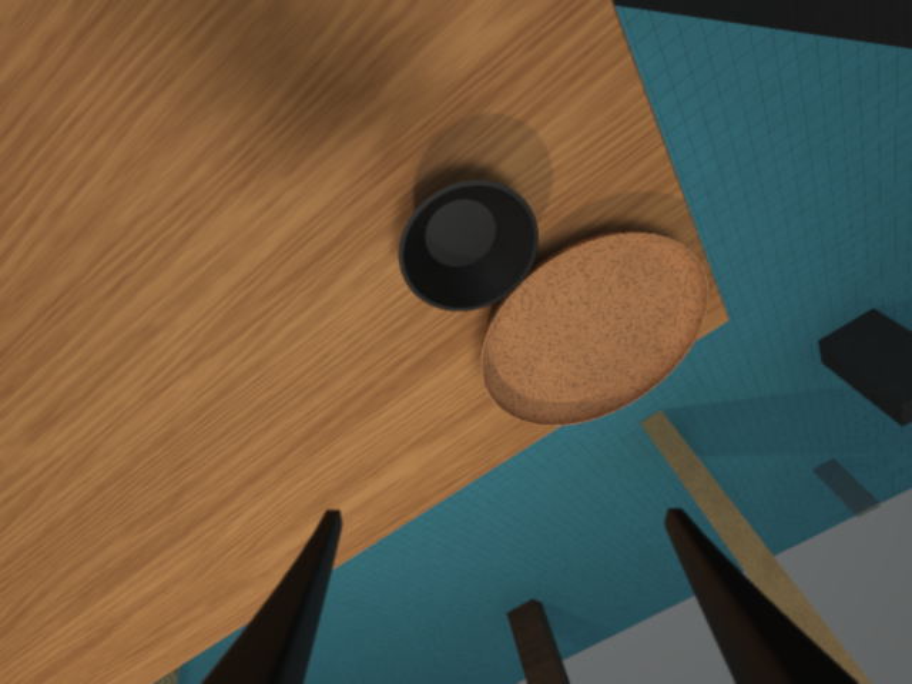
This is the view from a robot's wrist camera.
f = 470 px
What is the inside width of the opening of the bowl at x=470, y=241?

9 centimetres.

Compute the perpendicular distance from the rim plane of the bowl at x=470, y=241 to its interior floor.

3 centimetres.

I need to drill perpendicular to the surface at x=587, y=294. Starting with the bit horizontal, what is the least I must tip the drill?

90°.

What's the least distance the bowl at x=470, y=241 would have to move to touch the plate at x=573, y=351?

1 centimetre.

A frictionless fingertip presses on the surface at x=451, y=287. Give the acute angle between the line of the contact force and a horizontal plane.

37°.

